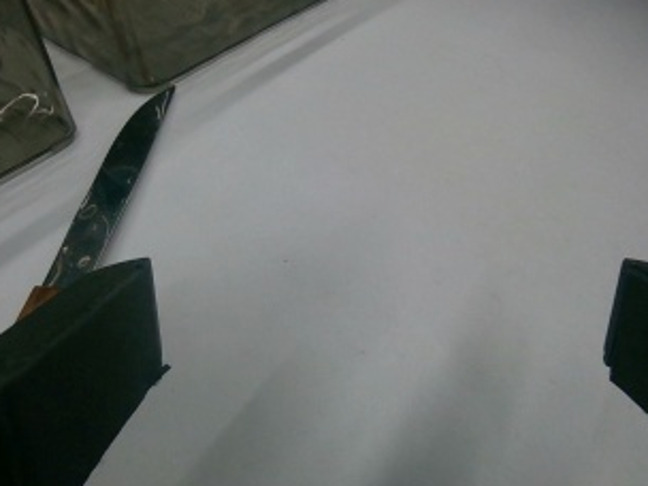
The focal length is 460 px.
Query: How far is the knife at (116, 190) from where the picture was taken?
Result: 16.6 cm.
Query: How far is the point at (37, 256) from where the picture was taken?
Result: 14.9 cm.
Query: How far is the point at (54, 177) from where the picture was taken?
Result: 17.0 cm.
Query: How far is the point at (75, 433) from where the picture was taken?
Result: 6.3 cm.
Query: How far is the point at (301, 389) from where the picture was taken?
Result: 13.0 cm.
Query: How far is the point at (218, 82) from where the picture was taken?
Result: 21.5 cm.
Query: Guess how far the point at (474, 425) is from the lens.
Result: 12.7 cm.
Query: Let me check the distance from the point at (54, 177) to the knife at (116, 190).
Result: 2.5 cm.
